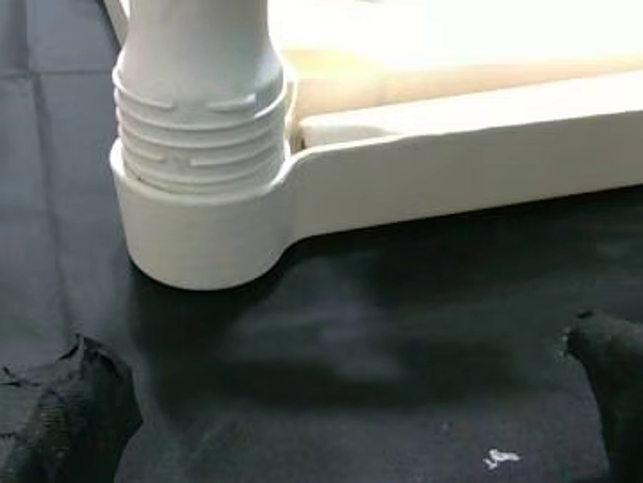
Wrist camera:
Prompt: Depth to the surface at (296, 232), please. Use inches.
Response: 10.3 in

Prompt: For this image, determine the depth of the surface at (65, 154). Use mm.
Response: 316 mm

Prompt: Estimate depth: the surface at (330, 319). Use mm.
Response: 248 mm

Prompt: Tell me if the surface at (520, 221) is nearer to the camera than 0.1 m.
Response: no

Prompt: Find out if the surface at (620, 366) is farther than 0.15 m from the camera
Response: no

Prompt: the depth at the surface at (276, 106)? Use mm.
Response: 216 mm

